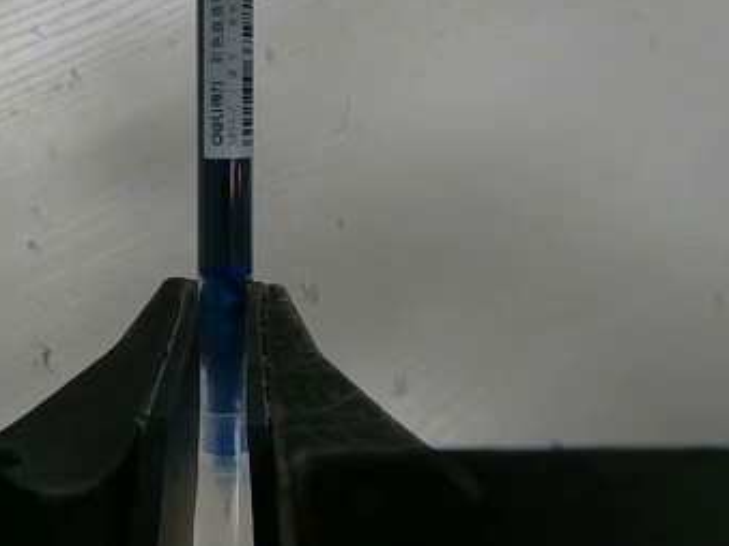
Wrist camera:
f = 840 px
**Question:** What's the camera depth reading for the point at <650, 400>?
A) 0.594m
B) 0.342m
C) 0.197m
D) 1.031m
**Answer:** B

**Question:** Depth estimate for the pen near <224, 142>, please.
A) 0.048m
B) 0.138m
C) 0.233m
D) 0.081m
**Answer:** B

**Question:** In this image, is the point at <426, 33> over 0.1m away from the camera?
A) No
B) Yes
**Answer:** B

